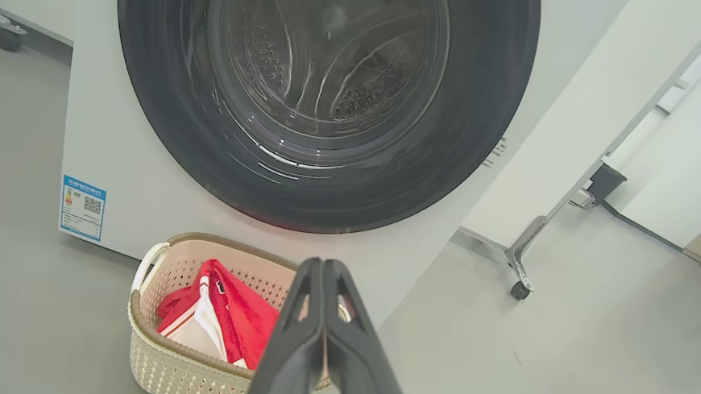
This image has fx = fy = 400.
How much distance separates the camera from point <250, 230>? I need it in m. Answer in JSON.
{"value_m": 0.606}
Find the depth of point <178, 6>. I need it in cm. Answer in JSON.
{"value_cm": 45.7}
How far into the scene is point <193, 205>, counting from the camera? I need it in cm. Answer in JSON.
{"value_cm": 58.2}
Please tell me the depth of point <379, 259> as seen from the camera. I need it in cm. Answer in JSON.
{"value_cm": 62.2}
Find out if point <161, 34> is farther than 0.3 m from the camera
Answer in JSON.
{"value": true}
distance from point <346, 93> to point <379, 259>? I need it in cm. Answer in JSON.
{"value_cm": 25.5}
